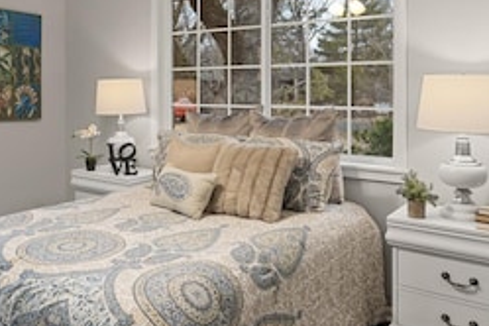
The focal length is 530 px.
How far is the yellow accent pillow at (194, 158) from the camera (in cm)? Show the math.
Edges: (164, 155), (218, 155)
Real span ≈ 29.9 cm
Span in the image = 218 - 164 = 54 px
Depth = focal length * real span / span in the image = 530 * 29.9 / 54 = 293.5 cm
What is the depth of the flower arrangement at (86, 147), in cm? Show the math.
Edges: (81, 127), (95, 170)
Real span ≈ 35.1 cm
Span in the image = sqrt((95 - 81)^2 + (170 - 127)^2) = 45 px
Depth = focal length * real span / span in the image = 530 * 35.1 / 45 = 413.4 cm
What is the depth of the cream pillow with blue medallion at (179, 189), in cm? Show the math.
Edges: (152, 187), (212, 197)
Real span ≈ 31.1 cm
Span in the image = sqrt((212 - 152)^2 + (197 - 187)^2) = 61 px
Depth = focal length * real span / span in the image = 530 * 31.1 / 61 = 270.2 cm
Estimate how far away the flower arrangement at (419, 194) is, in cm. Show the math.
Edges: (401, 176), (425, 216)
Real span ≈ 22.8 cm
Span in the image = sqrt((425 - 401)^2 + (216 - 176)^2) = 47 px
Depth = focal length * real span / span in the image = 530 * 22.8 / 47 = 257.1 cm
